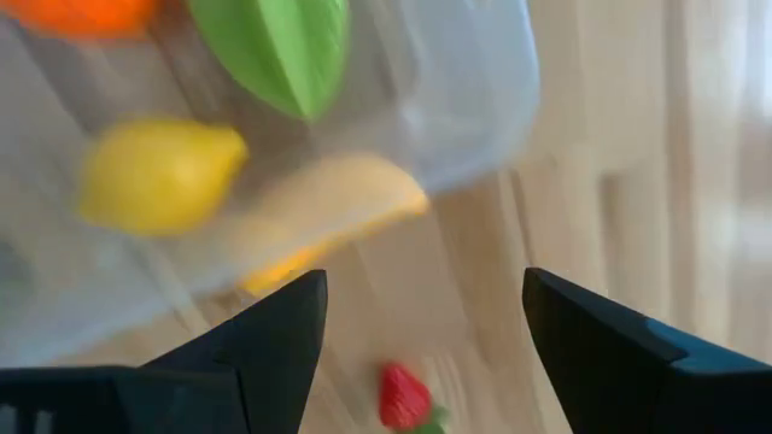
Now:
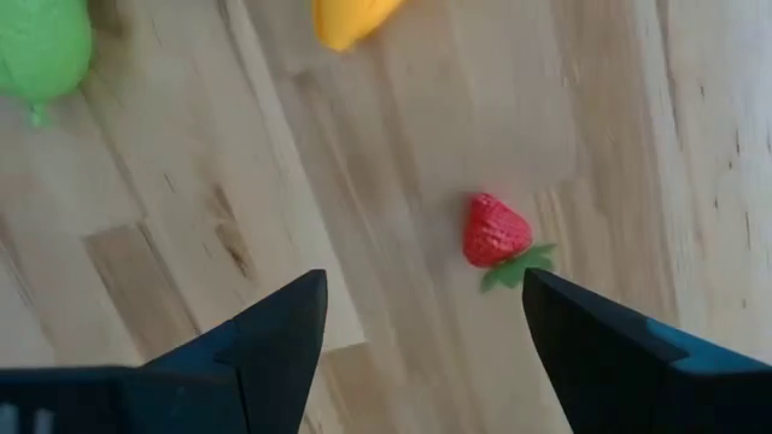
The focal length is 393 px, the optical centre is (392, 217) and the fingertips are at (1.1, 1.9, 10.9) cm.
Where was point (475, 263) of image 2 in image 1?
[390, 427]
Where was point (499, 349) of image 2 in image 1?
out of view
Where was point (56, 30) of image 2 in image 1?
out of view
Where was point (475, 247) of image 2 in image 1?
[390, 416]
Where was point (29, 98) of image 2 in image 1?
out of view
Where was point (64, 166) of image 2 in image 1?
out of view
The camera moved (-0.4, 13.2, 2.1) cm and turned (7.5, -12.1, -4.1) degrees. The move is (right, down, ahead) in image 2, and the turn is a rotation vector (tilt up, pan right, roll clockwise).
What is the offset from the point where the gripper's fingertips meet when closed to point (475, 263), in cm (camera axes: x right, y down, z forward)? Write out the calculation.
Same point in image 1: (390, 427)
Lens distortion: small
Without the rotation = (390, 427) rotated by (-7.5, 12.1, 4.1) degrees = (459, 506)
Parallax in y = 506 - 263 = 243 px
Pixels from centre = 506 - 217 = 289 px
Depth = (focal length * move down - pixels from centre * move ahead) / parallax = (393 * 13.2 - 289 * 2.1) / 243 = (5187.6 - 606.9) / 243 = 4580.7 / 243 = 18.9 cm
Right of the camera = (x - centre x) * depth / focal length = (475 - 392) * 18.9 / 393 = 4.0 cm
Down from the camera = (y - centre y) * depth / focal length = (263 - 217) * 18.9 / 393 = 2.2 cm
Offset = (right, down, depth) - fingertips = (4.0, 2.2, 18.9) - (1.1, 1.9, 10.9) = (2.9, 0.3, 8.0) cm
Would closing now pinch that exact spot? no
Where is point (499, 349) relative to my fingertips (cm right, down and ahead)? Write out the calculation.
Same point in image 1: out of view, so can't triangulate
Depth by eye ≈ 21.4 cm
Right of the camera = (x - centre x) * depth / focal length = (499 - 392) * 21.4 / 393 = 5.8 cm
Down from the camera = (y - centre y) * depth / focal length = (349 - 217) * 21.4 / 393 = 7.2 cm
Offset = (right, down, depth) - fingertips = (5.8, 7.2, 21.4) - (1.1, 1.9, 10.9) = (4.7, 5.3, 10.5) cm
Would closing now pinch that exact spot? no
